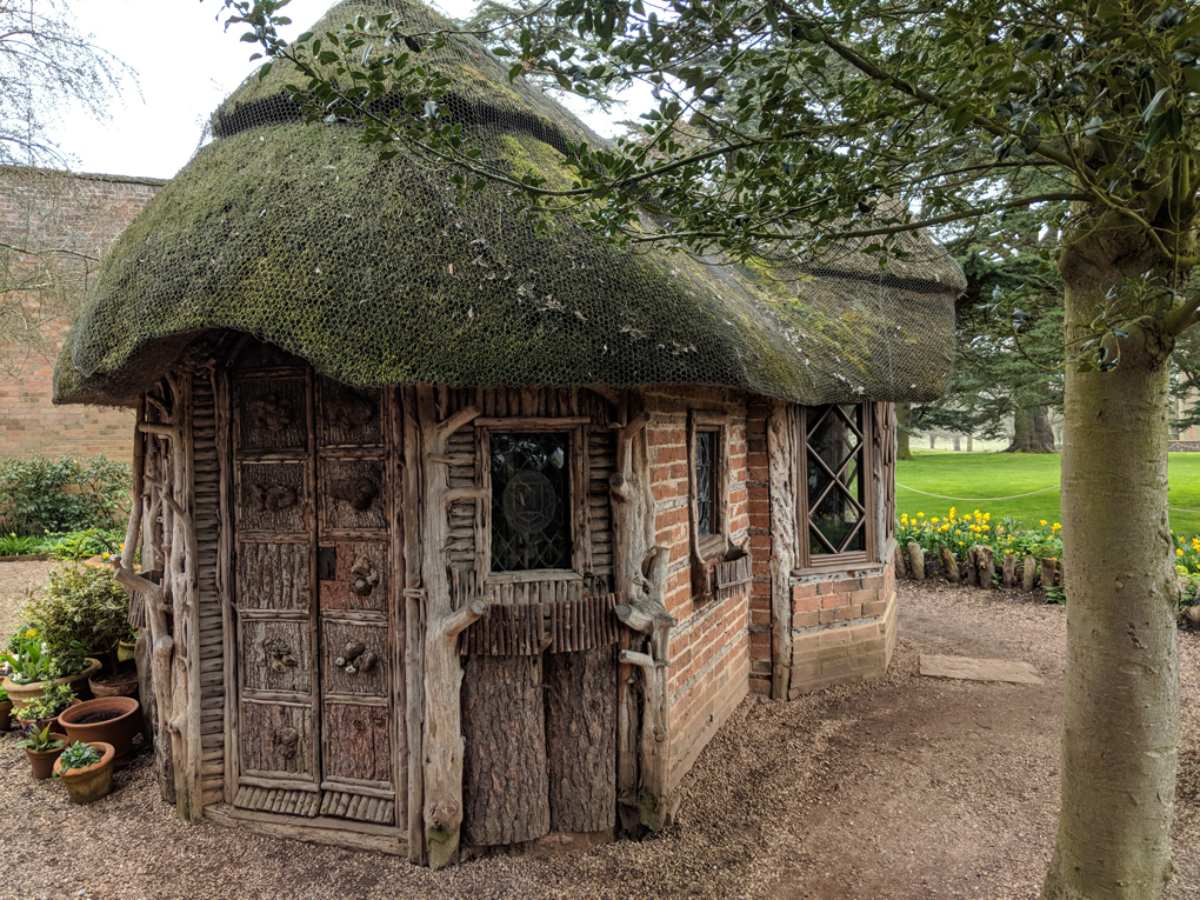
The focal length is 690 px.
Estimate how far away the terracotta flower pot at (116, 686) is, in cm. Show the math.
Edges: (89, 687), (137, 683)
Physical size: about 38.4 cm
Size in the image = sqrt((137 - 89)^2 + (687 - 683)^2) = 48 px
Distance from the camera = focal length * physical size / size in the image = 690 * 38.4 / 48 = 552.0 cm
